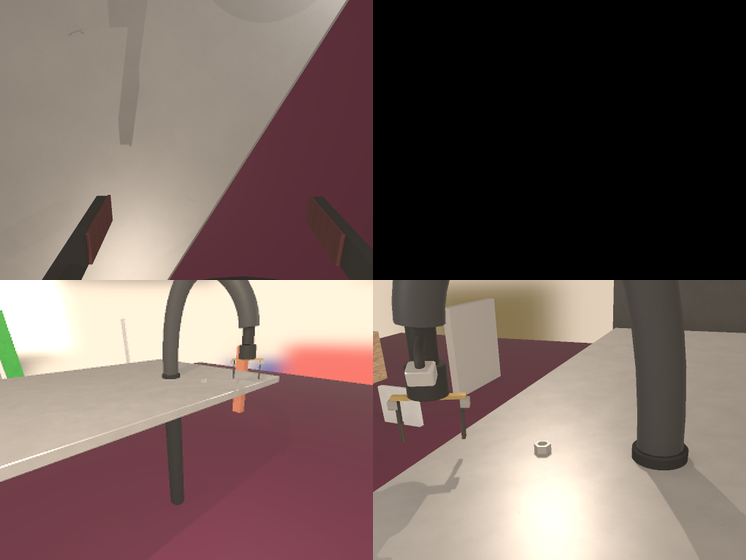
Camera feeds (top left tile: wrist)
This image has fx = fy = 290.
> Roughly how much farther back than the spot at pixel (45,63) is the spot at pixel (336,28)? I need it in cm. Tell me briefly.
Something like 77.6cm.
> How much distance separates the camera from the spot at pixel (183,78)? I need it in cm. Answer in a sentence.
The spot at pixel (183,78) sits about 14.9cm away.
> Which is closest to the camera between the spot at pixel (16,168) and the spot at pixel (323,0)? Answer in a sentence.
Pretty sure it's the spot at pixel (323,0).
